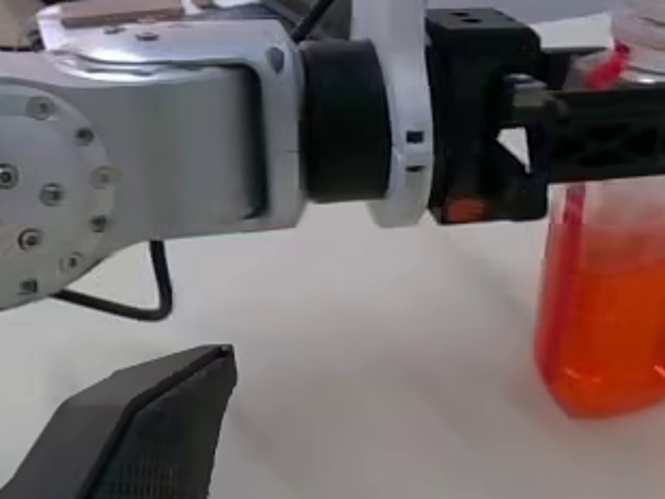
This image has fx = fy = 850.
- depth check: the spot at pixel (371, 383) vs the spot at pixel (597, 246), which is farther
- The spot at pixel (371, 383) is deeper.
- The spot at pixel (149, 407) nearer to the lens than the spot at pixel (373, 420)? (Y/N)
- Y.
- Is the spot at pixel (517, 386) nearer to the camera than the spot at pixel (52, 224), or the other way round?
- Should be the spot at pixel (52, 224).
